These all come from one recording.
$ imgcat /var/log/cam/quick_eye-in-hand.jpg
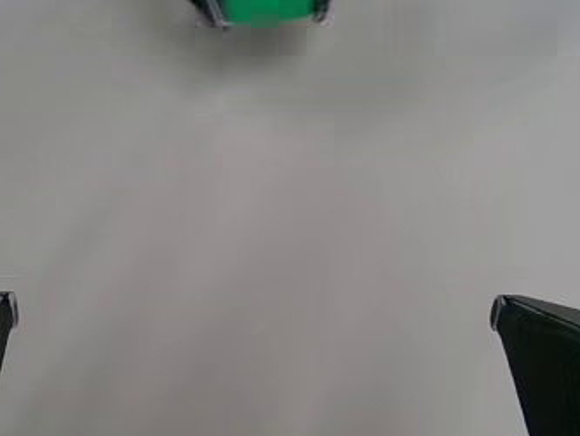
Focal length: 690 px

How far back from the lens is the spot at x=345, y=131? 23.9 centimeters from the camera.
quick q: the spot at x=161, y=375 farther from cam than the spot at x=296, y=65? No
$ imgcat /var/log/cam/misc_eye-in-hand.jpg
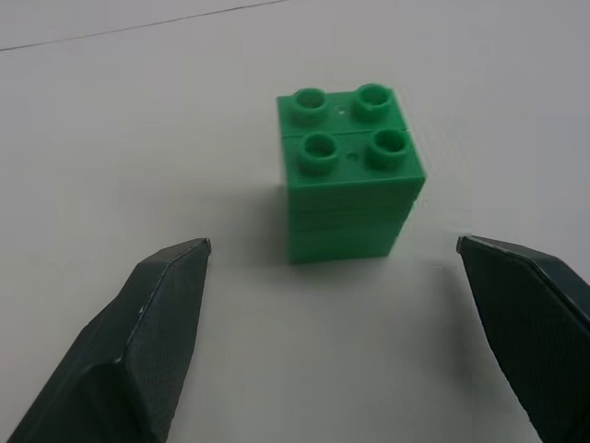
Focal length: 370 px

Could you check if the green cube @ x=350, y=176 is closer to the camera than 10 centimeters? Yes
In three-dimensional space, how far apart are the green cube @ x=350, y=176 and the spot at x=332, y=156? About 0.6 centimeters, straight-line.
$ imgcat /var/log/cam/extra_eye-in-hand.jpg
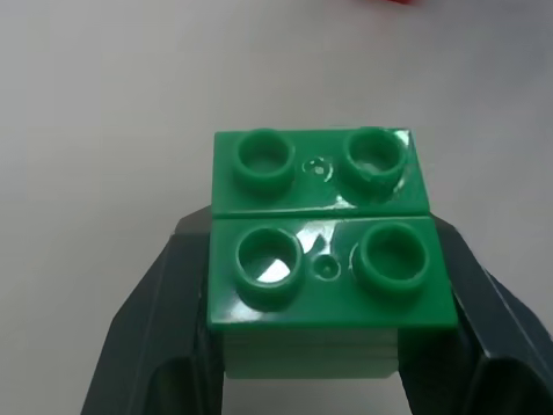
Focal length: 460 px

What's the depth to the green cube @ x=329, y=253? Depth: 6.9 centimeters.
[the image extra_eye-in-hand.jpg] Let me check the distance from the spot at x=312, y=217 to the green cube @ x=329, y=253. 0.8 centimeters
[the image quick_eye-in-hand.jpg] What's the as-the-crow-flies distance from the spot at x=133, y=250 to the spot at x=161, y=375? Around 4.4 centimeters, point to point.
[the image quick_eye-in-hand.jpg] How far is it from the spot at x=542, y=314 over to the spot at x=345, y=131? It's about 15.3 centimeters.
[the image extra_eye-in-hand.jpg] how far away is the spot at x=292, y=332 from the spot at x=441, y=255 Estimated: 2.5 centimeters.
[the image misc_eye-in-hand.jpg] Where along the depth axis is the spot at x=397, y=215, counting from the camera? Approximately 9.5 centimeters.
